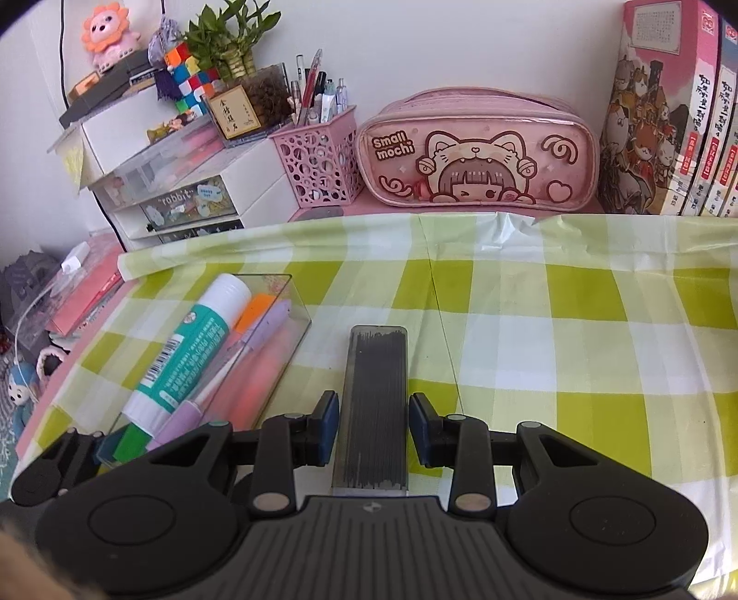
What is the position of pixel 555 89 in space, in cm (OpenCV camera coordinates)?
(19.3, -24.3, 26.2)

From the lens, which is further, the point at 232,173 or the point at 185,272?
the point at 185,272

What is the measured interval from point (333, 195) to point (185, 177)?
17.2 cm

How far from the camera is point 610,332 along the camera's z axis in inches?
7.27

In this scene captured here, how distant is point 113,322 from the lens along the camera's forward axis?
0.340 metres

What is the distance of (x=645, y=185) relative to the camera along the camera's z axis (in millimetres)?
188

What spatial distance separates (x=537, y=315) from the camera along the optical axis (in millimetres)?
211

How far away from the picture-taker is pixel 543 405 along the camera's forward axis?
0.548 ft

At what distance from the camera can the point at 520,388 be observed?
0.178 meters

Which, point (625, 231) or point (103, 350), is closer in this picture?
point (625, 231)

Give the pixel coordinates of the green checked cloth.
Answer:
(553, 346)

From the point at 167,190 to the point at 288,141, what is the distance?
0.144 m

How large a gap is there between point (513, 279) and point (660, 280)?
12.7 cm

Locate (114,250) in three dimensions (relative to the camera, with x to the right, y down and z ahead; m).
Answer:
(-0.520, -0.141, 0.542)

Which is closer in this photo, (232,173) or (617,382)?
(617,382)

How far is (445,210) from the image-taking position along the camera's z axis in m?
0.315

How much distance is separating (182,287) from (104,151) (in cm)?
18.8

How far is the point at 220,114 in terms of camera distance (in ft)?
1.039
